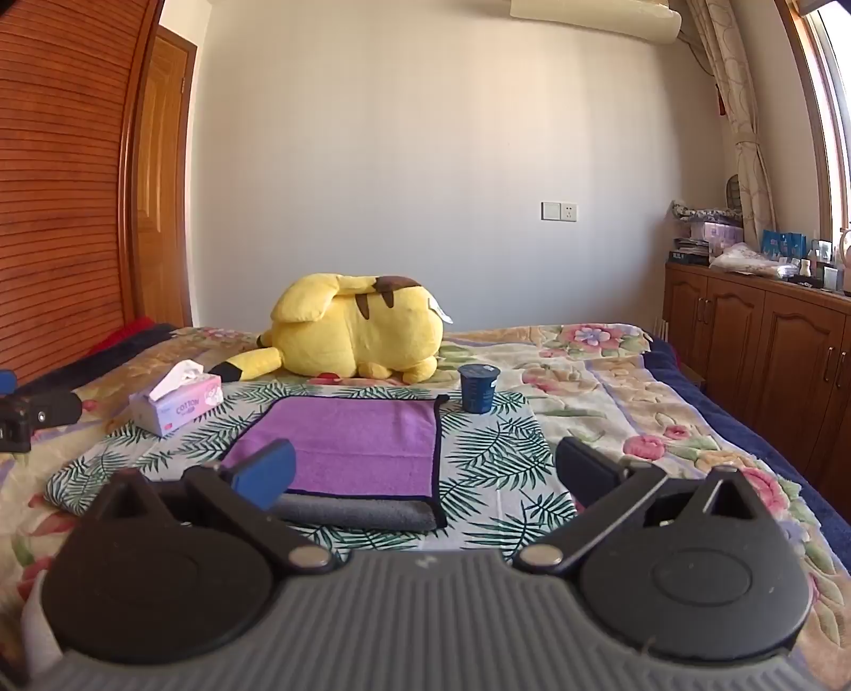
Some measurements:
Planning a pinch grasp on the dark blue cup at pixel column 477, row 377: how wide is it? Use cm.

approximately 5.3 cm

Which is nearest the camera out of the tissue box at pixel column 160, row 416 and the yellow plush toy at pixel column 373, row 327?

the tissue box

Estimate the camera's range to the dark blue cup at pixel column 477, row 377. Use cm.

approximately 60.5 cm

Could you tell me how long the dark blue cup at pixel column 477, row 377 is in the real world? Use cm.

approximately 7.9 cm

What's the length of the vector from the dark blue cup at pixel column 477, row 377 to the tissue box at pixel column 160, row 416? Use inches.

approximately 19.5 in

